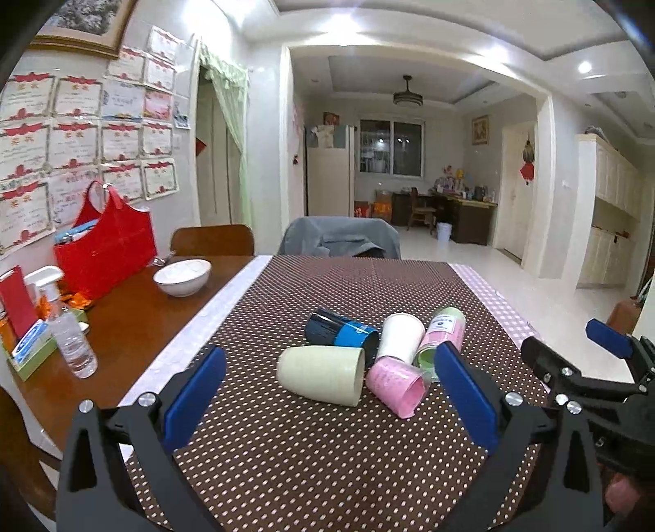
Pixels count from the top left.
- the grey jacket at pixel column 339, row 239 distance from viewpoint: 1.061 metres.
- distance to the pale green cup at pixel column 321, row 375 minus distance to the brown dotted cloth at pixel column 310, row 462: 0.060 metres.
- the pink cup at pixel column 395, row 384 compared to the white cup at pixel column 399, row 336, nearer: The pink cup.
- camera-to-surface at column 431, row 344 distance: 0.336 metres.
